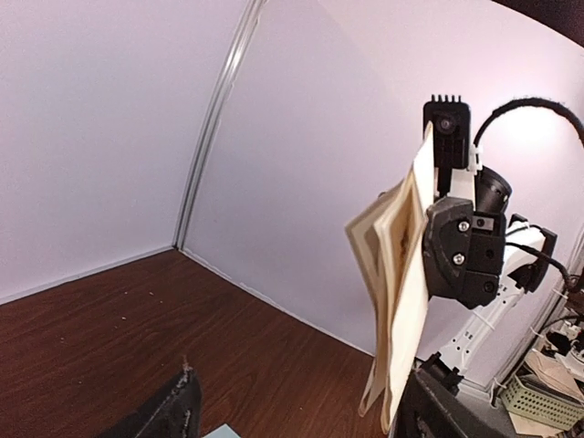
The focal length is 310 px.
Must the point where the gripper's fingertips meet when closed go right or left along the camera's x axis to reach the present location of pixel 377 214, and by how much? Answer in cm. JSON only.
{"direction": "right", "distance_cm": 1.9}

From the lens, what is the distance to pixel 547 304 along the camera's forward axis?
1.894ft

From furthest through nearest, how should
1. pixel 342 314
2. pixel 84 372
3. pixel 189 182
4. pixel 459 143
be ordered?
pixel 189 182, pixel 342 314, pixel 84 372, pixel 459 143

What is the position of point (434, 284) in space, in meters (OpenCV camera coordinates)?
(0.081, 0.034, 0.172)

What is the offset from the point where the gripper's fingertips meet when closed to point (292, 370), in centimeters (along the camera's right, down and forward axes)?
(-1.7, 22.9, 47.2)

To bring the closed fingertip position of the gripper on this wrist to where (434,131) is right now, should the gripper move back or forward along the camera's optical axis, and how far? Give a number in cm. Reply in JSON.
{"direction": "forward", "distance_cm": 11.0}

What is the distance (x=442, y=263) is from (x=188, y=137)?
30.52 inches

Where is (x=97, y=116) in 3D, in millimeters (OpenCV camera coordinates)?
(-401, -221, 489)

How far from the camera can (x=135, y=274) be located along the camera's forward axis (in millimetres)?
662

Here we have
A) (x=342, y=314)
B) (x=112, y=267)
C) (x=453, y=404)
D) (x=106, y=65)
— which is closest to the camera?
(x=453, y=404)

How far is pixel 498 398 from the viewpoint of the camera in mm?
617

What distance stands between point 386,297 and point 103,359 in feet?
1.691

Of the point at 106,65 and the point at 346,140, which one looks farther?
the point at 346,140

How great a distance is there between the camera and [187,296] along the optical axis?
67.1 centimetres

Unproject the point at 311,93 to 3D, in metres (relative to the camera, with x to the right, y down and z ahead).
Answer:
(0.028, -0.337, 0.721)

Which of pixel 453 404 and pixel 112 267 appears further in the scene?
pixel 112 267

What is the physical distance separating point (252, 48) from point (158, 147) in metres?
0.379

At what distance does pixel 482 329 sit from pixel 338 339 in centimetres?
36.3

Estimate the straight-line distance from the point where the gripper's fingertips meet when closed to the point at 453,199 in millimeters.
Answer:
152

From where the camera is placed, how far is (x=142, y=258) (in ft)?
2.423

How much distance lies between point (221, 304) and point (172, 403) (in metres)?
0.655

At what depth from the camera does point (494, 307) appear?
458mm

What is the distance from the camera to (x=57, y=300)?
0.464m

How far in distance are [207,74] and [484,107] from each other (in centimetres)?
70.0

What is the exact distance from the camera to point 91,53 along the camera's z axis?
41.0cm

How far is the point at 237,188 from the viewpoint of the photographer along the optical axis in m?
0.826

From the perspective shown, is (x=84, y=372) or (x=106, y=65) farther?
(x=106, y=65)
